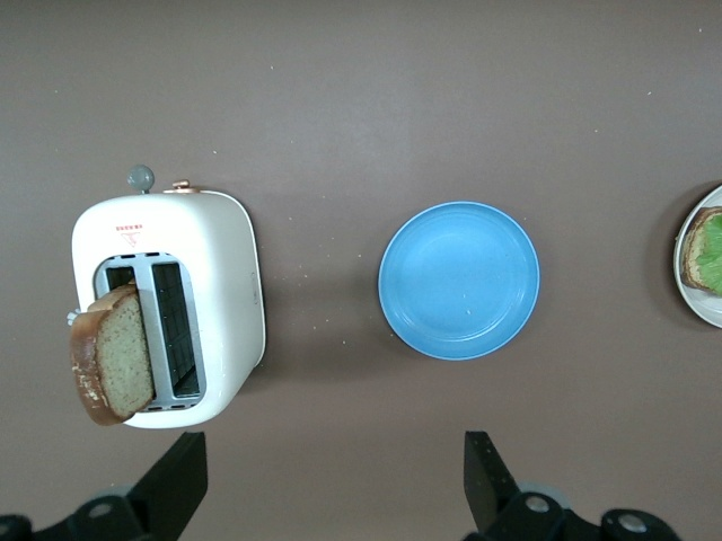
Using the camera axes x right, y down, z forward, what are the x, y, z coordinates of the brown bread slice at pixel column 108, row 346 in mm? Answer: (-205, 56, 347)
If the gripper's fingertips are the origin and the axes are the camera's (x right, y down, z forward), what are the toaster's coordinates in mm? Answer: (-152, -93, 222)
